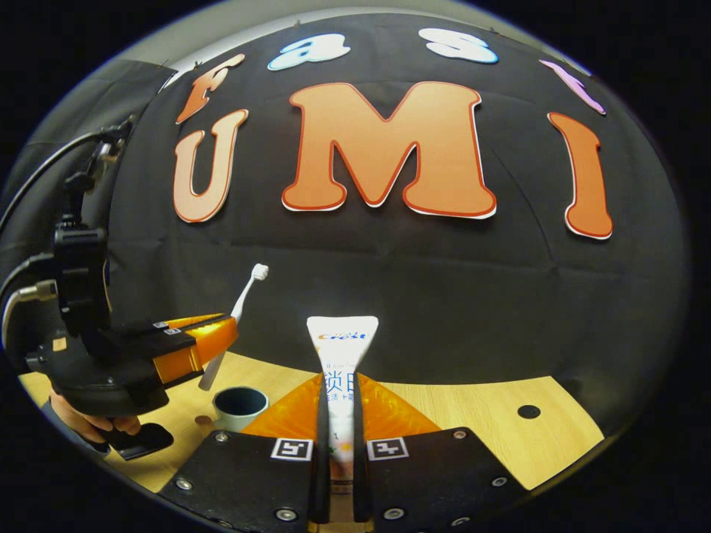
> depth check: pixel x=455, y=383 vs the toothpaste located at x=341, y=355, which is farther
Pixel x=455, y=383
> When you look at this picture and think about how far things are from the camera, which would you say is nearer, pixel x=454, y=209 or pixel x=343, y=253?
Pixel x=454, y=209
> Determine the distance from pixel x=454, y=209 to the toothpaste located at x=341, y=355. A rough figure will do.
Approx. 29 cm
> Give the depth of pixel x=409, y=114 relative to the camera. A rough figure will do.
Approx. 31 cm
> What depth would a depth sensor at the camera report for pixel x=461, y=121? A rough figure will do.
Approx. 29 cm
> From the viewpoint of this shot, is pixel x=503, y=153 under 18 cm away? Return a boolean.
False
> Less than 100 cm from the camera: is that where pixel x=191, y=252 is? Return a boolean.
True
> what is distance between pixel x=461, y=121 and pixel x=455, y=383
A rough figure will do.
Approx. 54 cm
